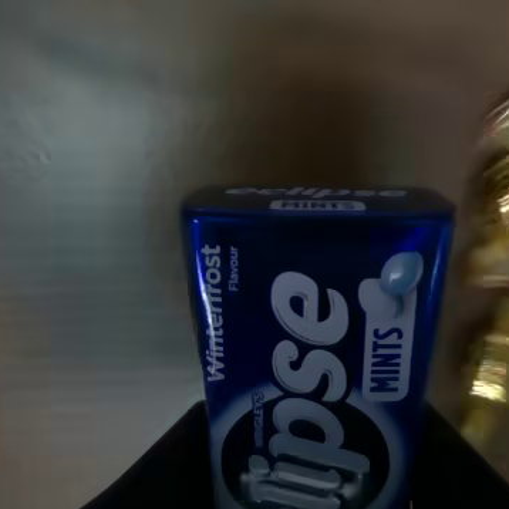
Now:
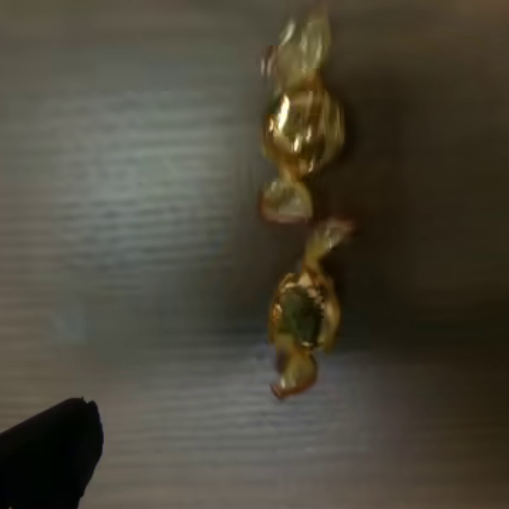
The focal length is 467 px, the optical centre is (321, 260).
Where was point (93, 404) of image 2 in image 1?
on the gripper
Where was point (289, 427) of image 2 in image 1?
hidden
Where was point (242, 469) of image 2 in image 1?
out of view
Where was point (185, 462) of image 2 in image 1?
out of view
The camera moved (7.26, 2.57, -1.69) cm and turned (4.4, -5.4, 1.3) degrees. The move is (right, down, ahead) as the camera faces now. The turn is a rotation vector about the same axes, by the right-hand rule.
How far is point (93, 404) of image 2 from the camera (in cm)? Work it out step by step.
Same point in image 1: it moves with the camera, so can't triangulate
Depth: about 9.5 cm
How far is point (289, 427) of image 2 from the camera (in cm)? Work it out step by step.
Same point in image 1: hidden, so can't triangulate
Depth: about 15.0 cm
